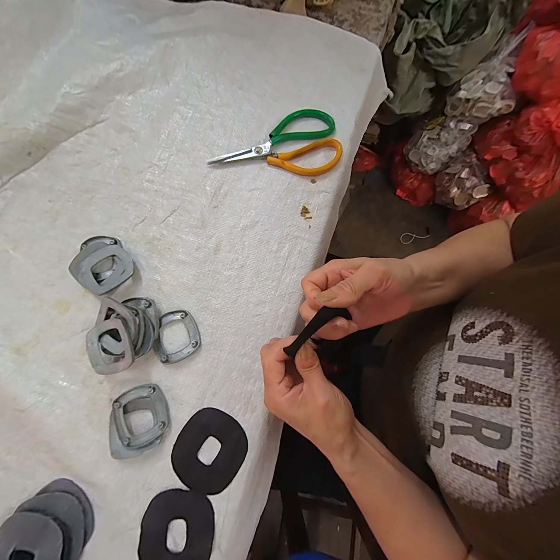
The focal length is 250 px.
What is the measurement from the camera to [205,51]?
0.419 m

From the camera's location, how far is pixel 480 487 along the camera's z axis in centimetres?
17.4

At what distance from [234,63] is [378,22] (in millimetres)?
260

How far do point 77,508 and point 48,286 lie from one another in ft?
0.871

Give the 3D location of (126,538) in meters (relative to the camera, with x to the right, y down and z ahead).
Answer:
(-0.164, 0.276, 0.262)

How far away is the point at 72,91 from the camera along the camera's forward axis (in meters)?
0.372

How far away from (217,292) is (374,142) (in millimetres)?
1120

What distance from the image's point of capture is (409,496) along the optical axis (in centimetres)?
22.8

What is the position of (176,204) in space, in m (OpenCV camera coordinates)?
(-0.150, -0.110, 0.356)

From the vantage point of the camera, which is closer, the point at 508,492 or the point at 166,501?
the point at 508,492

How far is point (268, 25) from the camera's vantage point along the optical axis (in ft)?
1.345

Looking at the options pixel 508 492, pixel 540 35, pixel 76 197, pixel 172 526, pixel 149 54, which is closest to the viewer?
pixel 508 492

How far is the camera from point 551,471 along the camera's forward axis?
0.152 metres

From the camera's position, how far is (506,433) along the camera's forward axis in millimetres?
177

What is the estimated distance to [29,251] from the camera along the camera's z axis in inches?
13.53

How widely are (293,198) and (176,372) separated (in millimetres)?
277

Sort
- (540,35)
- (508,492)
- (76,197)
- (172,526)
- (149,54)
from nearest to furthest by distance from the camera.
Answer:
(508,492), (172,526), (76,197), (149,54), (540,35)

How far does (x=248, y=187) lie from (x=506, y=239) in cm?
32.8

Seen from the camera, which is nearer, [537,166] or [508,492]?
[508,492]

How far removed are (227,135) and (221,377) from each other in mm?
353

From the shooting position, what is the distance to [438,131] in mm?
939

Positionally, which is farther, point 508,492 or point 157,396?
point 157,396

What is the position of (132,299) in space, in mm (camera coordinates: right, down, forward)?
(-186, 25, 309)
